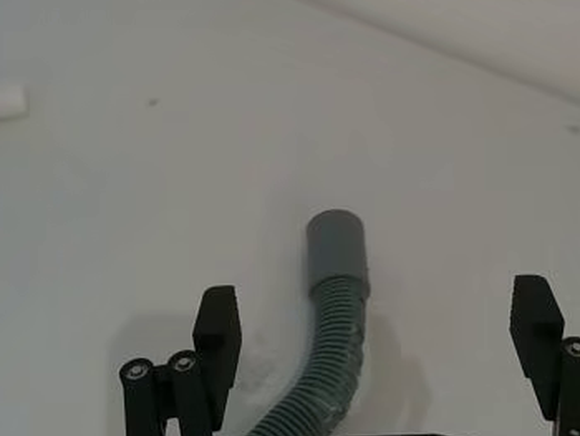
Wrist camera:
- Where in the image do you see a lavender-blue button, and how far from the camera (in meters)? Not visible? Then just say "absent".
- absent
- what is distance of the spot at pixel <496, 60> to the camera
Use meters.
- The camera is 0.464 metres from the spot at pixel <496, 60>.
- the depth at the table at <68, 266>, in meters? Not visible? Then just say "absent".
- Depth: 0.295 metres.
